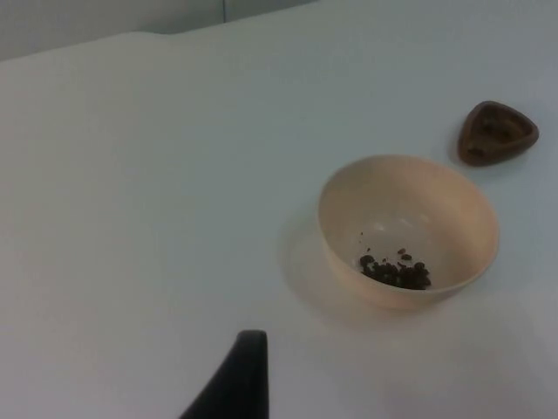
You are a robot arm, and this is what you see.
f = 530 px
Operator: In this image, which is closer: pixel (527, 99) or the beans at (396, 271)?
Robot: The beans at (396, 271).
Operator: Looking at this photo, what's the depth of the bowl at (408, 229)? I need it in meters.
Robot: About 0.509 m.
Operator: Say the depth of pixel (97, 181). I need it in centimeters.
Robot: About 54.6 cm.
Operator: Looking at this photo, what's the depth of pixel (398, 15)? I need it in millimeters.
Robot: About 781 mm.
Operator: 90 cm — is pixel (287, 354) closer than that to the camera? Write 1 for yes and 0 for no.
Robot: 1
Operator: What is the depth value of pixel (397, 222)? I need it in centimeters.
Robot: About 51.0 cm.
